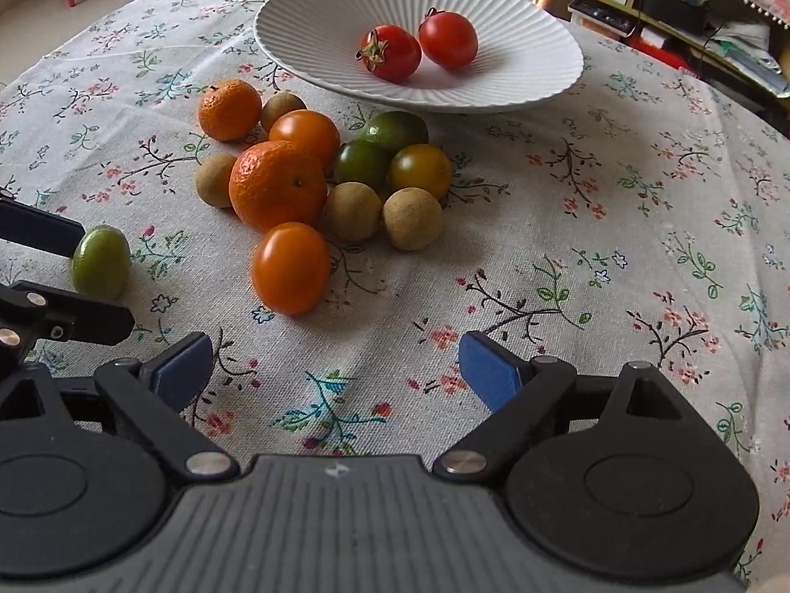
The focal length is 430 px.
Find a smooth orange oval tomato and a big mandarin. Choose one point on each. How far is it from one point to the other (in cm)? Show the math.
Smooth orange oval tomato: pixel (292, 264), depth ≈ 15.6 cm
Big mandarin: pixel (275, 181), depth ≈ 16.8 cm
Gap in the image plane ≈ 3.3 cm
Depth gap = 16.8 - 15.6 = 1.2 cm
Distance = sqrt(gap in the image plane^2 + depth gap^2) = sqrt(3.3^2 + 1.2^2) = 3.5 cm
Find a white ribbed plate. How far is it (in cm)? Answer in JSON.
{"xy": [311, 26], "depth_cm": 26.6}
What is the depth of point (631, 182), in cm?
20.5
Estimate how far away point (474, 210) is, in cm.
19.4
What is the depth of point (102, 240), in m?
0.164
